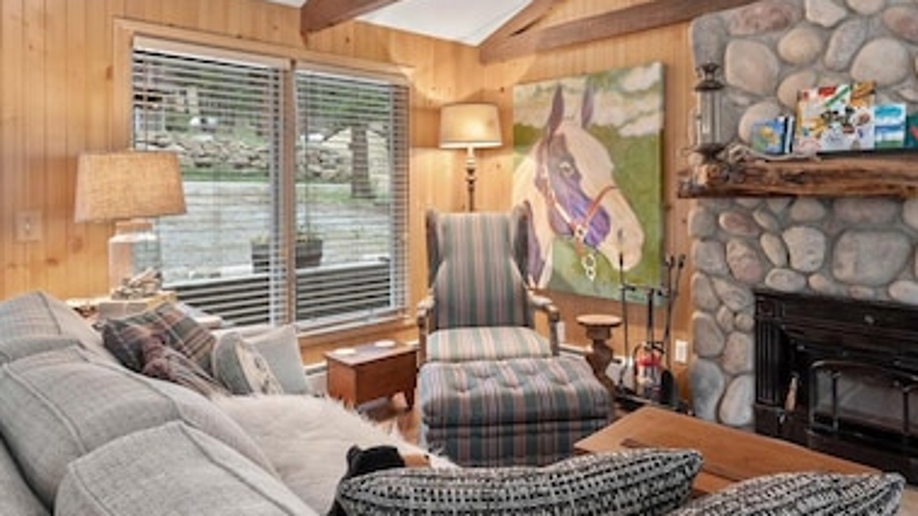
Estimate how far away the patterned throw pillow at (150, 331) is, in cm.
198.8
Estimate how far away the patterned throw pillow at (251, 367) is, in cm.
203.1
